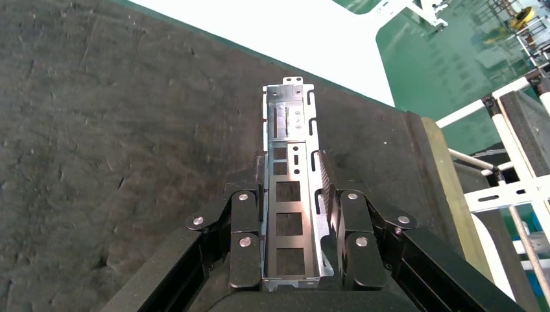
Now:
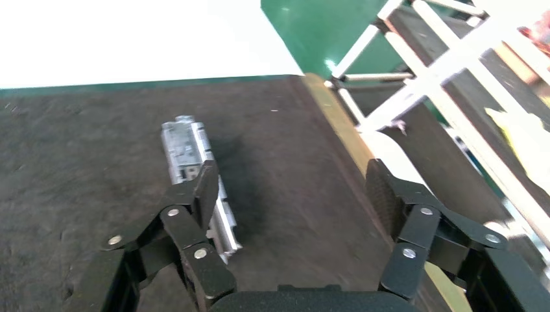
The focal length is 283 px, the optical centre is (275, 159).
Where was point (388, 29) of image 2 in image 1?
[499, 111]
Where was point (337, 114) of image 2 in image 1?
[449, 175]
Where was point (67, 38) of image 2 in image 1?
out of view
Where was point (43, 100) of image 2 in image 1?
[165, 27]
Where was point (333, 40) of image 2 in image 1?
[416, 103]
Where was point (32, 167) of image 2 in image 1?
[125, 89]
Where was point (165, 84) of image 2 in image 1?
[285, 66]
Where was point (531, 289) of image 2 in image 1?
on the gripper
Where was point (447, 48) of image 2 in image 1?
out of view
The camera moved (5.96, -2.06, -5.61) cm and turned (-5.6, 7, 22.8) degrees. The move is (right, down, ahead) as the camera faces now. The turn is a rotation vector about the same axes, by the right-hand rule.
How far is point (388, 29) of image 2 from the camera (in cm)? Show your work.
Same point in image 1: (499, 111)
Lens distortion: small
Without the rotation = (499, 111) rotated by (5.6, -7, -22.8) degrees = (416, 14)
Parallax in x = 416 − 388 = 28 px
Pixels from centre = 416 − 275 = 141 px
Depth = (focal length × move right − pixels from centre × move ahead) / parallax = (283 × 5.96 − 141 × (-5.61)) / 28 = (1686.68 − (-791.01)) / 28 = 2477.69 / 28 = 88.5 cm
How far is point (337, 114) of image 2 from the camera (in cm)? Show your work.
Same point in image 1: (449, 175)
Lens distortion: small
Without the rotation = (449, 175) rotated by (5.6, -7, -22.8) degrees = (395, 89)
Parallax in x = 395 − 337 = 58 px
Pixels from centre = 395 − 275 = 120 px
Depth = (focal length × move right − pixels from centre × move ahead) / parallax = (283 × 5.96 − 120 × (-5.61)) / 58 = (1686.68 − (-673.2)) / 58 = 2359.88 / 58 = 40.7 cm
